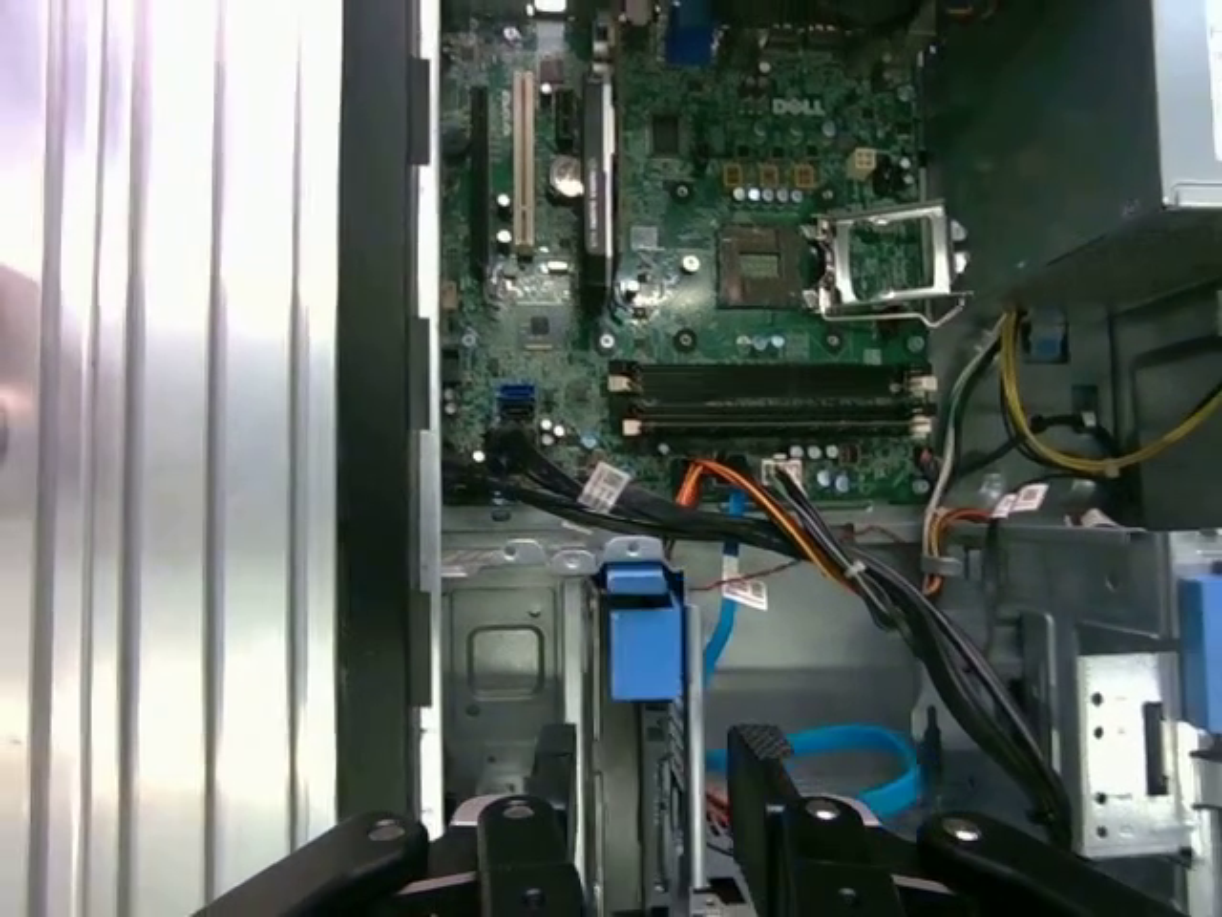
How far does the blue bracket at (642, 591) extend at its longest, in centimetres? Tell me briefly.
Taking its longest dimension, the blue bracket at (642, 591) measures about 4.1 centimeters.
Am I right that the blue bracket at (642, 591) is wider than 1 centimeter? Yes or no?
yes
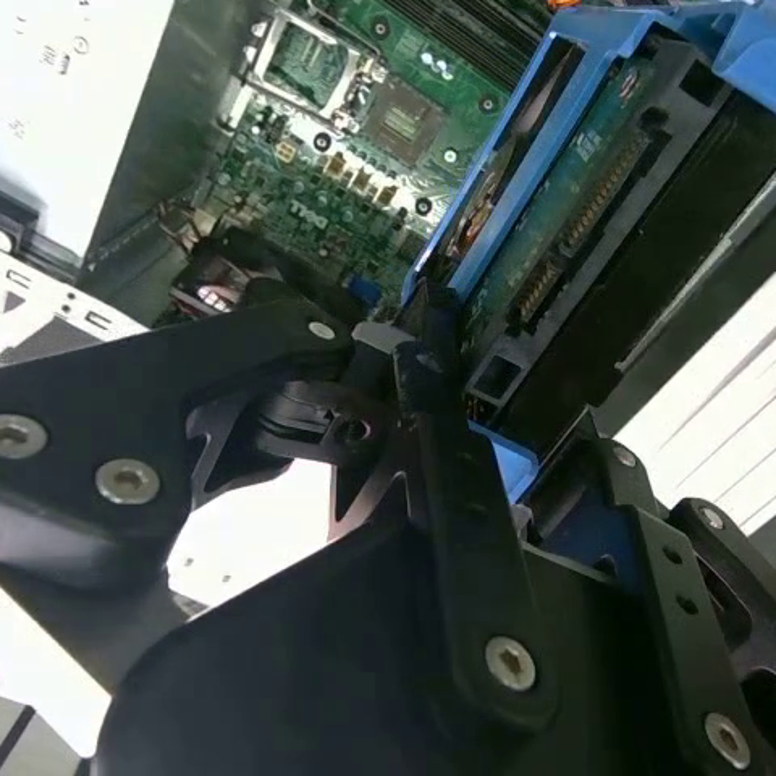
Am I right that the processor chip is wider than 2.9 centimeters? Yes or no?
yes
